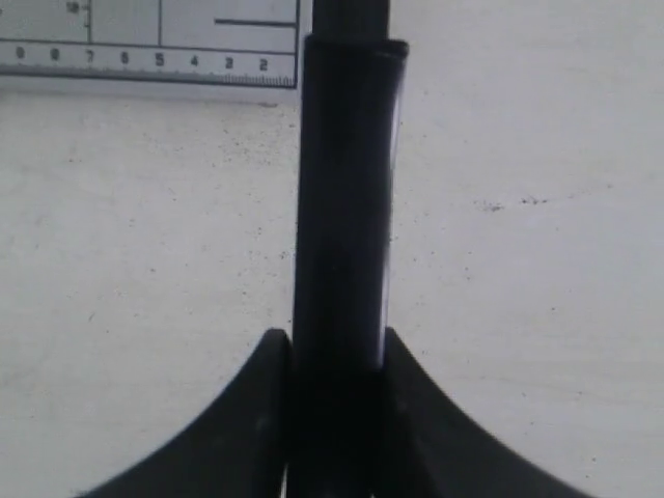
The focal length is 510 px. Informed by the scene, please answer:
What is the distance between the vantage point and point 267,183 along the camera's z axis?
191 mm

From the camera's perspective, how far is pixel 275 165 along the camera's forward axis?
190mm

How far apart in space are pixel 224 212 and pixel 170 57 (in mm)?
62

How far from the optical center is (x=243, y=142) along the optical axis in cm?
18.9

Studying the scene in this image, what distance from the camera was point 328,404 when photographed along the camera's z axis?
85mm

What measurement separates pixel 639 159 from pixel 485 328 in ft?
0.277

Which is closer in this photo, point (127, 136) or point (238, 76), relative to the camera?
point (238, 76)

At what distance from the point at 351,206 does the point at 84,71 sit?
0.355 feet

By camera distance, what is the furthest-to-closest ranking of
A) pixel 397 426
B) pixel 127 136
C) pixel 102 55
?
pixel 127 136
pixel 102 55
pixel 397 426

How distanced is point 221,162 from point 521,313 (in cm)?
12.8

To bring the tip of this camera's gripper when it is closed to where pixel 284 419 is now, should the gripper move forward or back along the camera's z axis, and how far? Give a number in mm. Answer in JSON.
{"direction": "back", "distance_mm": 39}

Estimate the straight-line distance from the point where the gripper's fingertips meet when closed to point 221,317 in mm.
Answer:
89

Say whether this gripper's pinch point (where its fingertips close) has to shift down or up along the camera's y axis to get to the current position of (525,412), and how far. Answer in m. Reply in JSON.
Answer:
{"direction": "down", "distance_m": 0.042}

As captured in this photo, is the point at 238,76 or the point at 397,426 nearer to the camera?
the point at 397,426

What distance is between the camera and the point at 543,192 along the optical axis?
0.192m

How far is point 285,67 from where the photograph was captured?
5.89 inches

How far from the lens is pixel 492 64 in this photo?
18.6cm

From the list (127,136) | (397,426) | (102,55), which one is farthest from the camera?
(127,136)

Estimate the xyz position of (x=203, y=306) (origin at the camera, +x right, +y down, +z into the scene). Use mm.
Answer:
(-49, 30, 198)

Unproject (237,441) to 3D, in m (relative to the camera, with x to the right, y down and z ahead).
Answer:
(-0.013, 0.030, 0.071)

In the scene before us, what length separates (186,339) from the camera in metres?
0.200

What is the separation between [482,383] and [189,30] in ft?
0.542

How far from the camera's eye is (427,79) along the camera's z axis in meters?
0.186

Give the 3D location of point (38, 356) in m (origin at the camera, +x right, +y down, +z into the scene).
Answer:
(-0.113, 0.050, 0.201)

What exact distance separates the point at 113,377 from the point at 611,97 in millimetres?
215

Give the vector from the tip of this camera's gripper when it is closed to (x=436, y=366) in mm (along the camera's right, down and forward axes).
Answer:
(42, 23, 82)

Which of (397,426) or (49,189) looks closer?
(397,426)
